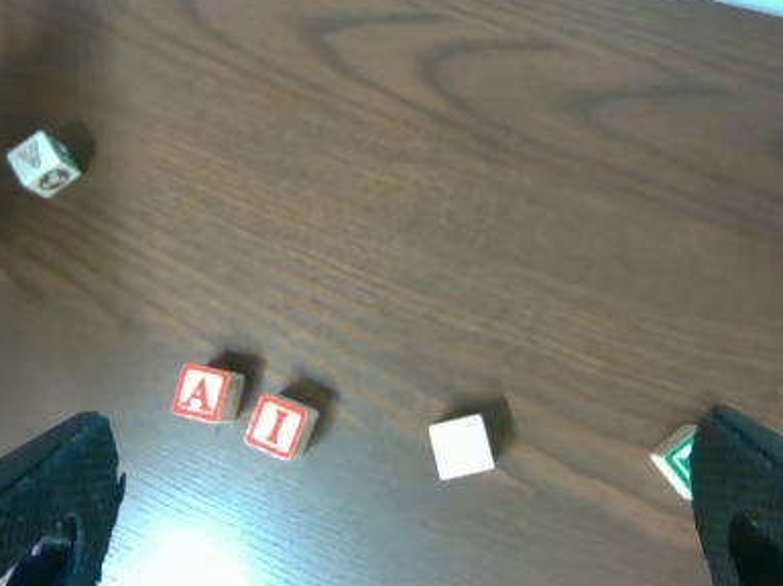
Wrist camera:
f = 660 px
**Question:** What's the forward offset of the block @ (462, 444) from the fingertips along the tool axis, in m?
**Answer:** 0.212 m.

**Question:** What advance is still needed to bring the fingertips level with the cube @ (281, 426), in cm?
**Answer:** 22.7 cm.

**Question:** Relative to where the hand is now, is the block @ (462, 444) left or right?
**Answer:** Right.

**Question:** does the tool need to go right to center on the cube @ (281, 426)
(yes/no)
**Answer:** No.

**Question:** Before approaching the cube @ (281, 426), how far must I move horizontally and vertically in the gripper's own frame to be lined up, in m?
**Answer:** Left 0.067 m; down 0.197 m.

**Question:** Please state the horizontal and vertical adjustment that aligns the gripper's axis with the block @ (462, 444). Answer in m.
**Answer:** Right 0.037 m; down 0.196 m.

